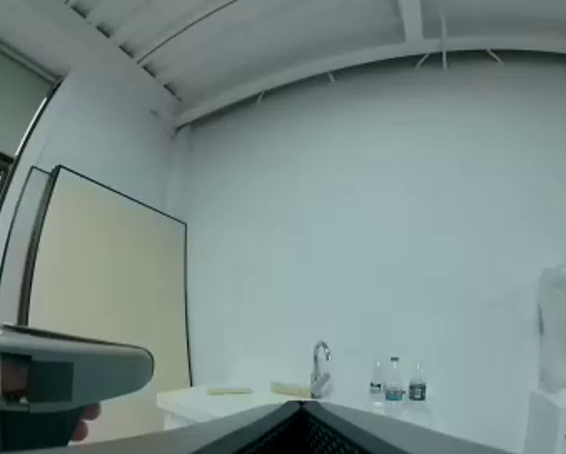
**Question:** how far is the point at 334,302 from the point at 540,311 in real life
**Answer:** ~89.6 cm

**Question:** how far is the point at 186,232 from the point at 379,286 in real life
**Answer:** ~132.7 cm

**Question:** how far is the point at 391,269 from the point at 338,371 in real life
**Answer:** ~51.6 cm

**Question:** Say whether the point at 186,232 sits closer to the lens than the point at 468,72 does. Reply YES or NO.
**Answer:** NO

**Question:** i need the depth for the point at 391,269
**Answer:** ~102.6 cm

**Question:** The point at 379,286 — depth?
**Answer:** ~102.3 cm

